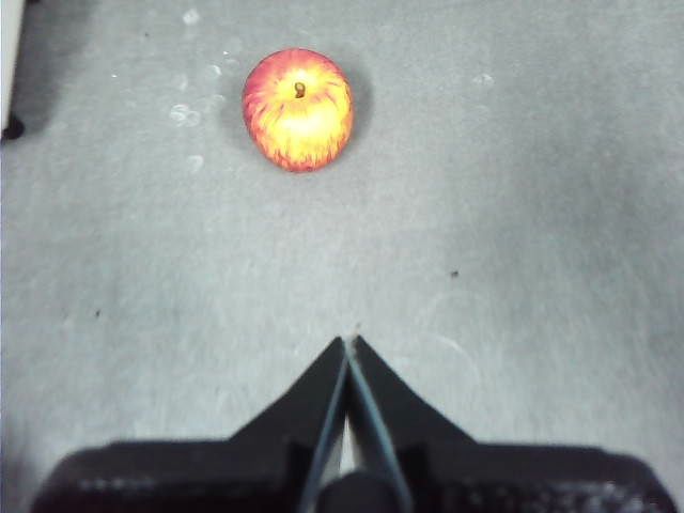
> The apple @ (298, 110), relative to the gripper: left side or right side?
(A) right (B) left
(B) left
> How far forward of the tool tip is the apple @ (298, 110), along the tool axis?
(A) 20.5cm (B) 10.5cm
(A) 20.5cm
